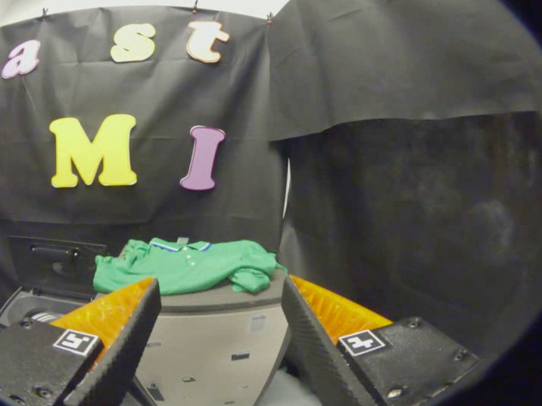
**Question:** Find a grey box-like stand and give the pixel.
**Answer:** (219, 356)

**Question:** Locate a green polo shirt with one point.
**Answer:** (188, 266)

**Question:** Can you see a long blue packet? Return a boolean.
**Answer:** False

